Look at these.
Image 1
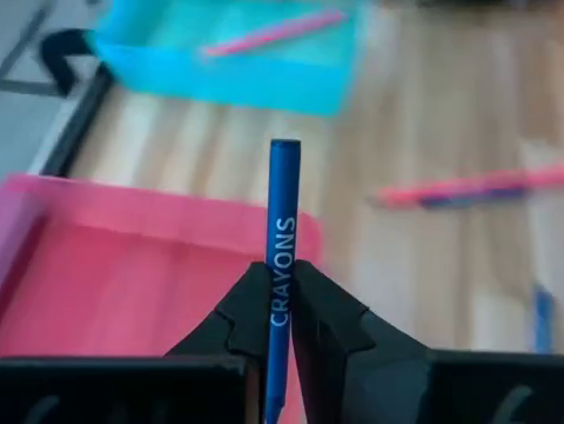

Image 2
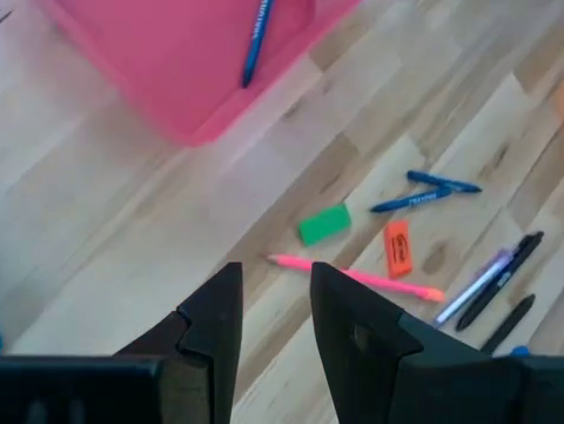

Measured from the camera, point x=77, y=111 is 0.24 meters away.
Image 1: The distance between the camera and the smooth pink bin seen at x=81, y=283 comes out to 0.30 meters.
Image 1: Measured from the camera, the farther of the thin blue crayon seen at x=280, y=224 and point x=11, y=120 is point x=11, y=120.
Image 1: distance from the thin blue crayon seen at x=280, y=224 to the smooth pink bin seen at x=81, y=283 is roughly 0.27 meters
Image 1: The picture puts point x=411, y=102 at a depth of 0.38 meters.
